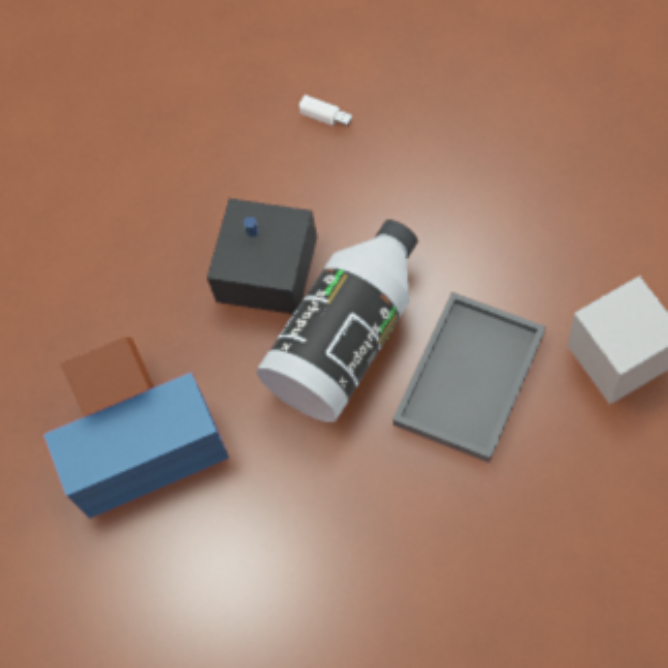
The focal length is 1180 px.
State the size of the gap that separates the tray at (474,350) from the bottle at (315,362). 2.6cm
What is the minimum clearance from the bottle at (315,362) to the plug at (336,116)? 11.4cm
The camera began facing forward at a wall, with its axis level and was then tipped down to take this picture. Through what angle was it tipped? 64 deg
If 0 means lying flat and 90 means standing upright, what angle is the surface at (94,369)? 26 deg
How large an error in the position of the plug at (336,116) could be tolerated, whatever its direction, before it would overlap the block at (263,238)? 10.1cm
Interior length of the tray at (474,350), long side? 10.3cm
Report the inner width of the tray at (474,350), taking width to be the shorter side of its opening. 6.7cm
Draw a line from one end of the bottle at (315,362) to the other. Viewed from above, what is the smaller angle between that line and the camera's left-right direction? 59 deg
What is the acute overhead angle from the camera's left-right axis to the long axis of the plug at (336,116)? 26 deg
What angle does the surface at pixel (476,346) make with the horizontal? 0 deg
